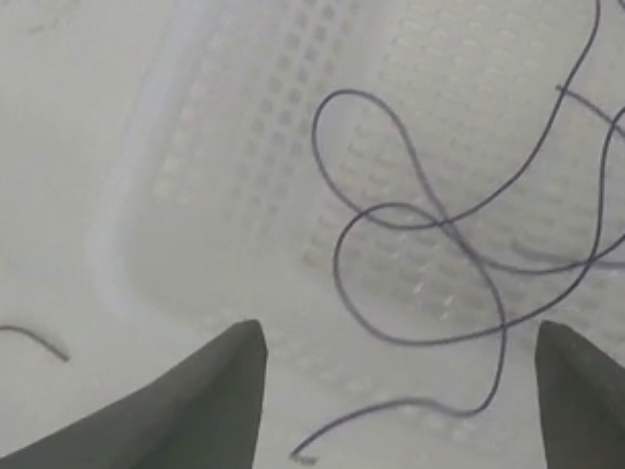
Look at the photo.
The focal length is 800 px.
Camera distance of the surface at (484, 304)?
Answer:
Looks like 35.9 centimetres.
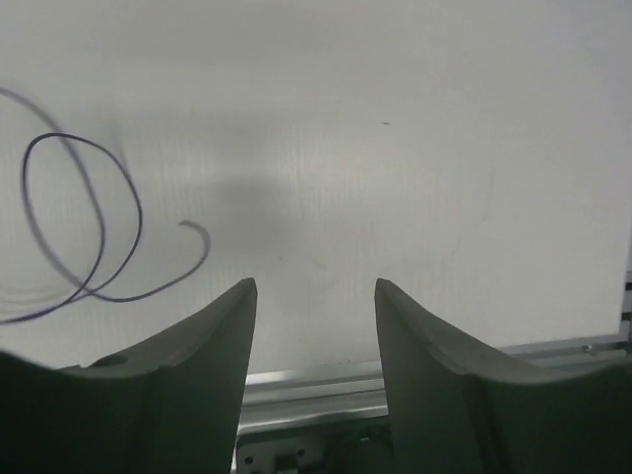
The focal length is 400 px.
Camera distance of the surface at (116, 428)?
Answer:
Looks like 5.3 centimetres.
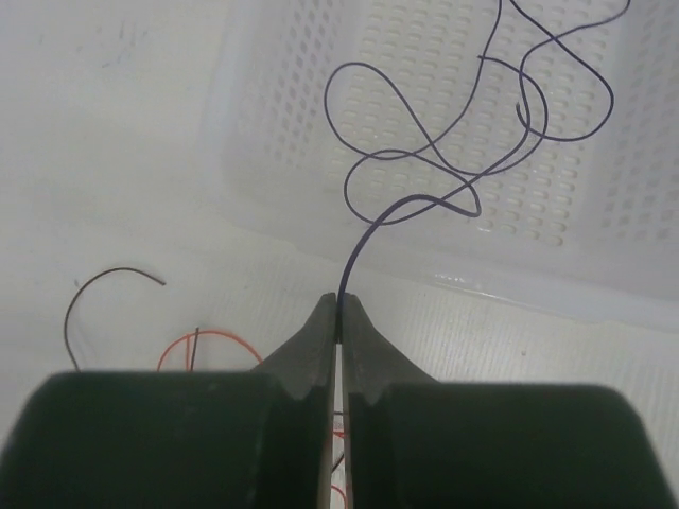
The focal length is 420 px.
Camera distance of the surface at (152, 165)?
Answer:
Looks like 32.0 centimetres.
